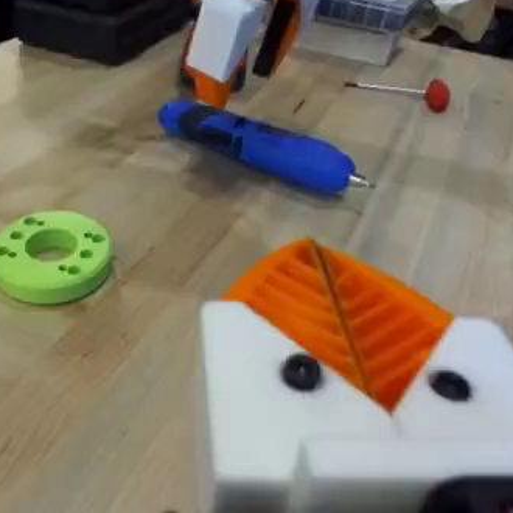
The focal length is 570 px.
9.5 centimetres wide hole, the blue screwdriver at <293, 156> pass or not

Yes

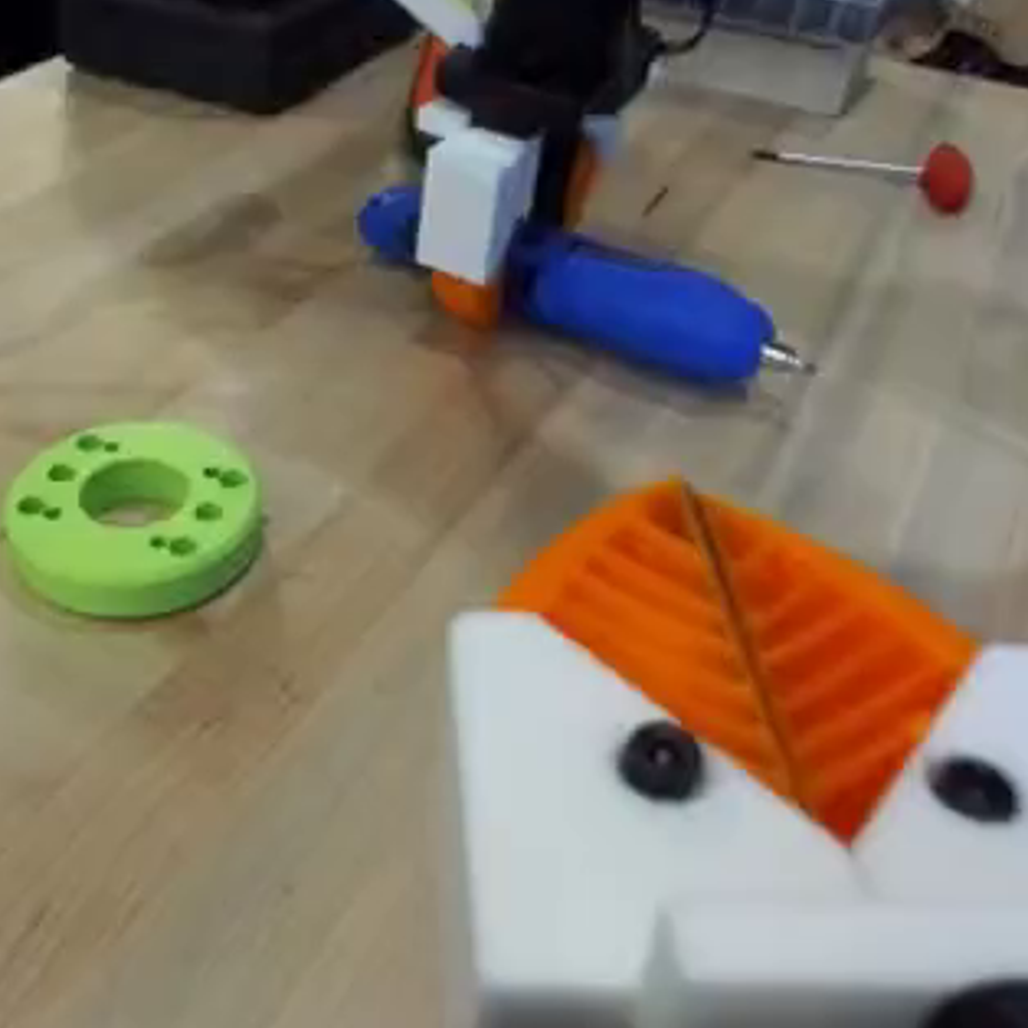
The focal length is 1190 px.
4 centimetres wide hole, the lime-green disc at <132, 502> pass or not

No

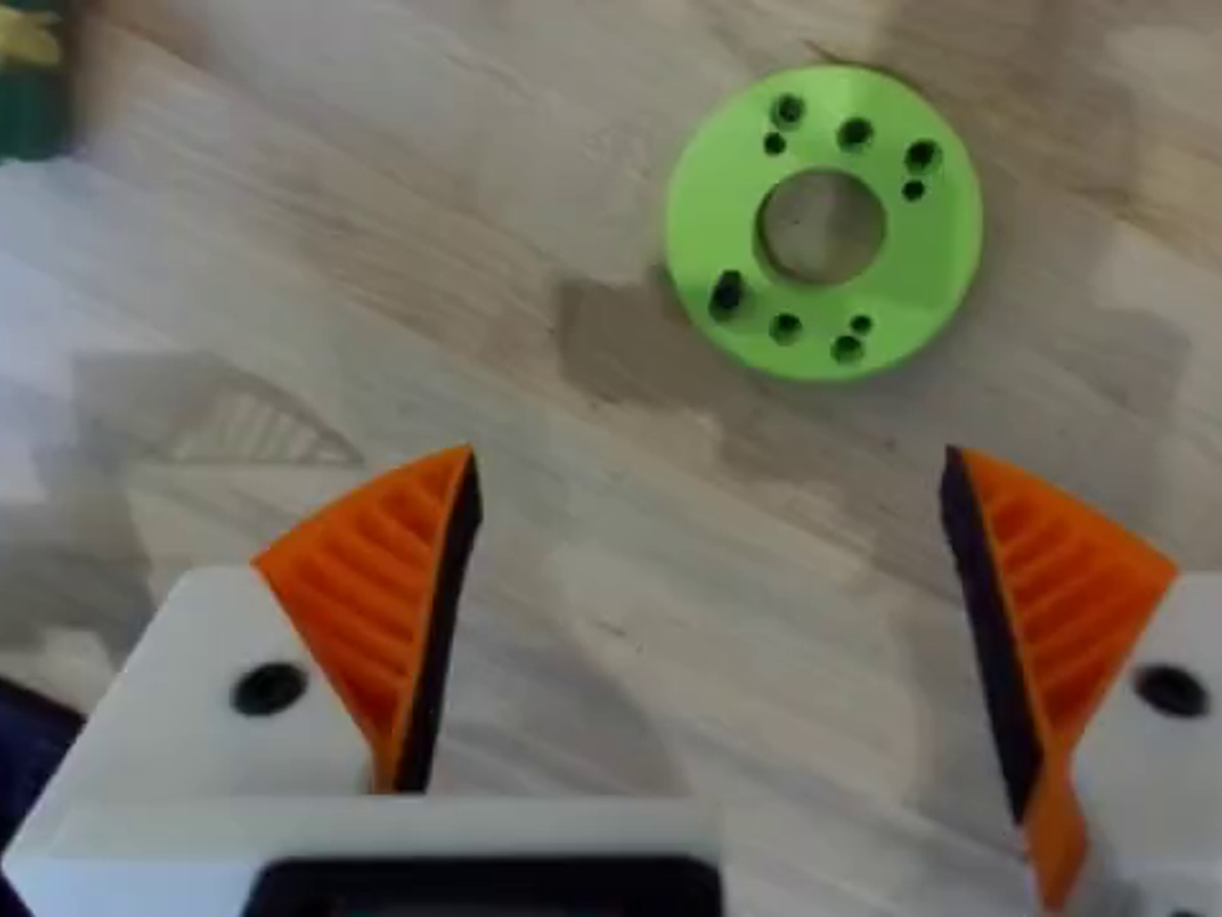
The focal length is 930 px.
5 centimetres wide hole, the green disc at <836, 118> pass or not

No

